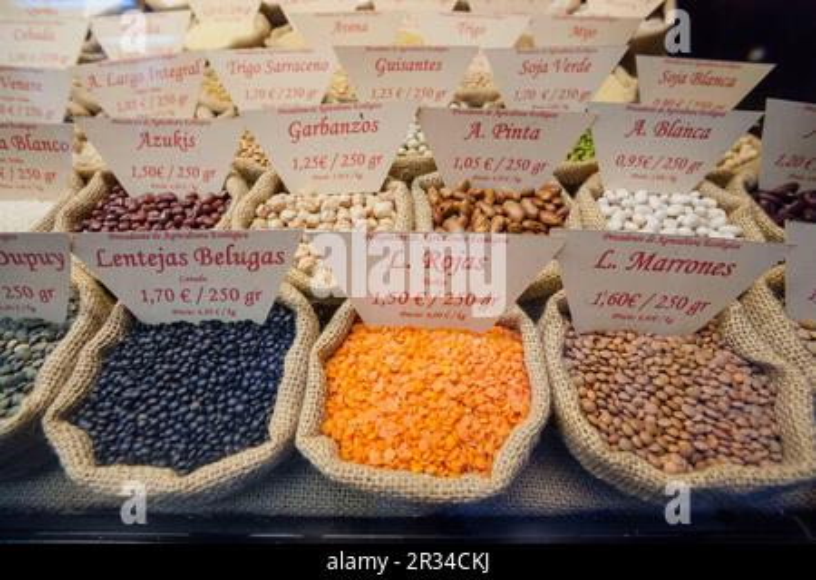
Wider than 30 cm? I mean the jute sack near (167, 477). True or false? False.
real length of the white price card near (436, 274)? 10.3 cm.
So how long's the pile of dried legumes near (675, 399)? 10.4 cm.
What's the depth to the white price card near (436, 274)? 46.2 cm.
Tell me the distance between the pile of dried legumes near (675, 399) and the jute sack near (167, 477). 23.1 cm.
